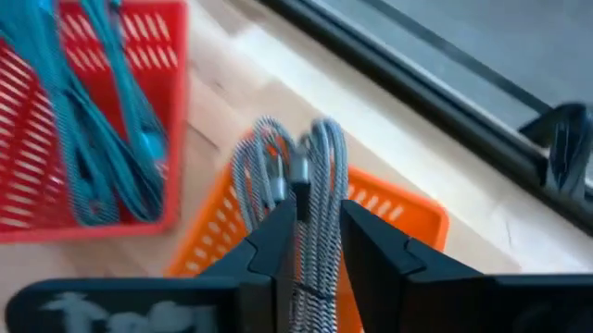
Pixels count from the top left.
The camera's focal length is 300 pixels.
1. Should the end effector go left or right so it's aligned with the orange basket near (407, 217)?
right
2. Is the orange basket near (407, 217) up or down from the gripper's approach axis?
down
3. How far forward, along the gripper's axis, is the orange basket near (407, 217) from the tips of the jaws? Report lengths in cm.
4.1
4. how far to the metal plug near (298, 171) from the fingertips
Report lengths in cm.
2.4
